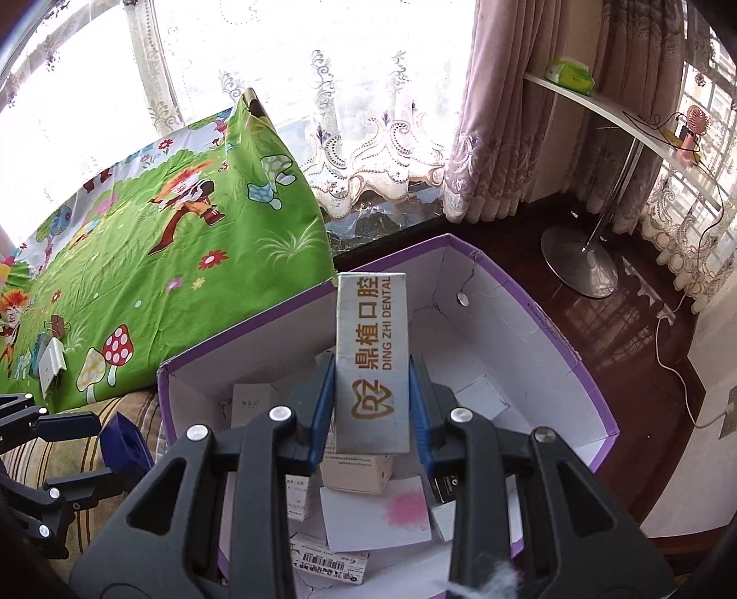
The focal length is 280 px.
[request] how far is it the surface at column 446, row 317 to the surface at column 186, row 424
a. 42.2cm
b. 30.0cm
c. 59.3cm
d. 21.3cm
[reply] b
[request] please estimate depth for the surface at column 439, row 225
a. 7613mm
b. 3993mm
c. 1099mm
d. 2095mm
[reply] c
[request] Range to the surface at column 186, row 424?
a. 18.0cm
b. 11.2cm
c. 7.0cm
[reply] a
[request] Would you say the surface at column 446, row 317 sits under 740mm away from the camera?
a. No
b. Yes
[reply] b
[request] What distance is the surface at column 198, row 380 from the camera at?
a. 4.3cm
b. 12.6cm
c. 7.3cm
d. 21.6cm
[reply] d
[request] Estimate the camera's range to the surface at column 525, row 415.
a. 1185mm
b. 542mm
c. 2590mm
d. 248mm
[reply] d
